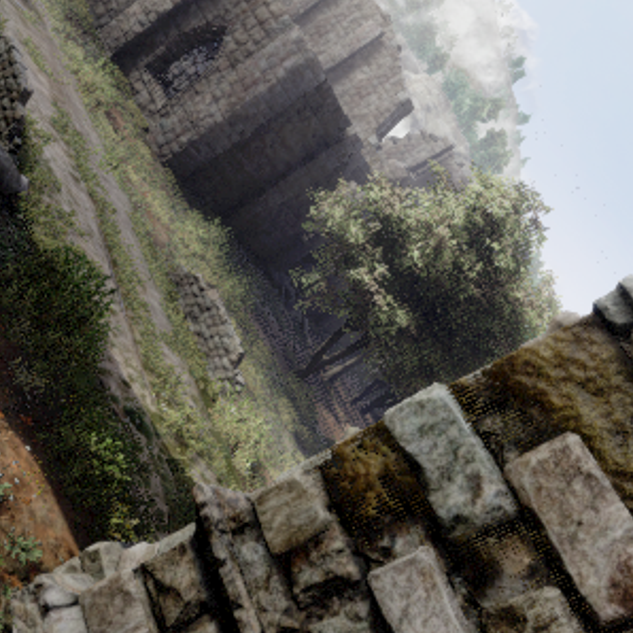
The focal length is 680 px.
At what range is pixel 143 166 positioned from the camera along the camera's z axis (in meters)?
19.4

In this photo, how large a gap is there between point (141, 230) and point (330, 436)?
11.4 meters

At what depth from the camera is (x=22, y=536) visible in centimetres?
657

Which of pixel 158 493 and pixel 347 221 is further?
pixel 347 221

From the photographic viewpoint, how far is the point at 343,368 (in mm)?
30080

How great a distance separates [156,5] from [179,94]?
11.6 ft

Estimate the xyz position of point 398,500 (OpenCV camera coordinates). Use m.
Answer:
(0.60, 1.40, 5.21)

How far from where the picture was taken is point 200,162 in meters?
22.2

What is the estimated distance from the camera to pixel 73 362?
29.7 ft

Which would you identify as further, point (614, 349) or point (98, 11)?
point (98, 11)

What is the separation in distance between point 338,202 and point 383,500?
43.5 feet

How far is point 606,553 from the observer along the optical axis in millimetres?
4616

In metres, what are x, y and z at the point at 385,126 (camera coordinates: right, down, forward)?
(4.11, -11.70, 42.50)

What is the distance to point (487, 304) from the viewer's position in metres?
17.8

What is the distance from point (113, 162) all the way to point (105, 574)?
11445 mm

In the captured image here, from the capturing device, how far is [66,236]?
11319 millimetres

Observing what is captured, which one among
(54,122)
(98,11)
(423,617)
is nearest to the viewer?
(423,617)

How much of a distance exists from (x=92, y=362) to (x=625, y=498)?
7.40 m

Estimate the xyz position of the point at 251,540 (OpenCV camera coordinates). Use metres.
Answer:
(-0.55, 1.87, 5.60)

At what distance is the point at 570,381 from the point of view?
201 inches

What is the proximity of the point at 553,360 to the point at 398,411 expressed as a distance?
1.21 metres

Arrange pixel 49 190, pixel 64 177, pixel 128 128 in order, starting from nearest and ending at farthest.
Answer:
pixel 49 190, pixel 64 177, pixel 128 128

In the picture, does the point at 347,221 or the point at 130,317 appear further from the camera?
the point at 347,221
